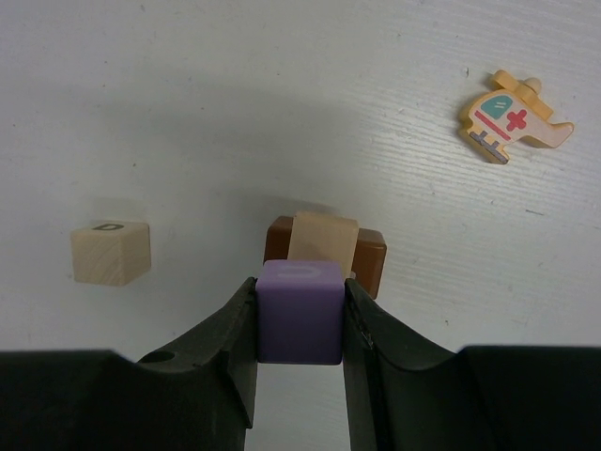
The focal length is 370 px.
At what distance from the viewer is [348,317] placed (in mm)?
112

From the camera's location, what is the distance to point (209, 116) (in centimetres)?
20.4

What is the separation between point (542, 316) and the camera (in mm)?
206

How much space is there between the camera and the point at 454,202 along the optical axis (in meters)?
0.20

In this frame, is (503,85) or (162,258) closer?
(503,85)

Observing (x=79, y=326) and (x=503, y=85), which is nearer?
(x=503, y=85)

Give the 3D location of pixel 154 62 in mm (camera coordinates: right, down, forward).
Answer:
(-83, -91, 202)

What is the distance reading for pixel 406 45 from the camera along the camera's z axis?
18.6cm

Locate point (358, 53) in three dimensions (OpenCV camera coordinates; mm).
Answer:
(27, -90, 190)

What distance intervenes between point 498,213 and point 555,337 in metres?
0.08

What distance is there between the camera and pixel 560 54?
0.589 ft

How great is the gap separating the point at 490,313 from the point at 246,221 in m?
0.15

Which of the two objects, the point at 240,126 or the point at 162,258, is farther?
the point at 162,258

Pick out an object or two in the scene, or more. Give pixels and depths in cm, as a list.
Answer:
- purple cube (300, 315): 12.1 cm
- light tan block (324, 243): 16.6 cm
- loose tan cube (111, 253): 19.6 cm
- wooden helicopter toy (513, 118): 17.4 cm
- dark brown block (372, 260): 18.1 cm

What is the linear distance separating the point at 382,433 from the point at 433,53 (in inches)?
7.10

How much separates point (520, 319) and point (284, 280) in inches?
6.24

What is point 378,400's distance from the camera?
0.07m

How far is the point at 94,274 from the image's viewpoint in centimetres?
19.9
